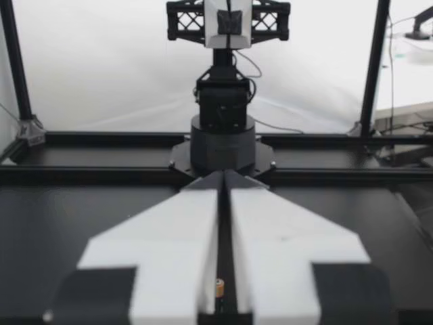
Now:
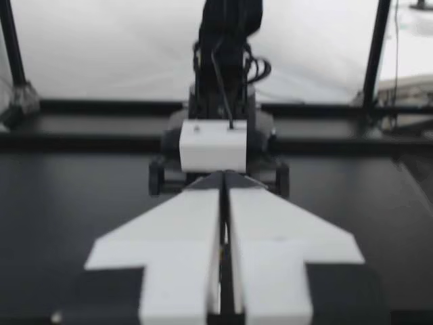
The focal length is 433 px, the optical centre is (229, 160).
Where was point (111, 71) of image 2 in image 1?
[115, 104]
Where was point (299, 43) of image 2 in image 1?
[297, 76]
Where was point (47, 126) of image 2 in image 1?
[52, 159]
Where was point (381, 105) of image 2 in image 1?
[379, 134]
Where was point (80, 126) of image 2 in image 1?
[84, 158]
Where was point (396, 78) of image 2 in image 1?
[392, 106]
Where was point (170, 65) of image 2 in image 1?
[171, 98]
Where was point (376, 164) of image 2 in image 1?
[374, 194]
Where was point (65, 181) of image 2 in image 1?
[69, 214]
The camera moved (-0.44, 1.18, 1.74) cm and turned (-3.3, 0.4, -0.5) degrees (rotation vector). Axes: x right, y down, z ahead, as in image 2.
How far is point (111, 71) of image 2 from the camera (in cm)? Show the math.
Match in image 1: (115, 104)
Lens distortion: small
With the camera's turn undone = (115, 104) rotated by (3.3, -0.4, 0.5) degrees = (111, 77)
Disparity in y = 77 - 71 = 6 px, too small to triangulate
Depth by eye ≈ 93.8 cm
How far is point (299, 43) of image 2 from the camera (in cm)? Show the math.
Match in image 1: (297, 76)
Lens distortion: small
With the camera's turn undone = (297, 76) rotated by (3.3, -0.4, 0.5) degrees = (296, 51)
Disparity in y = 51 - 43 = 8 px, too small to triangulate
Depth by eye ≈ 91.6 cm
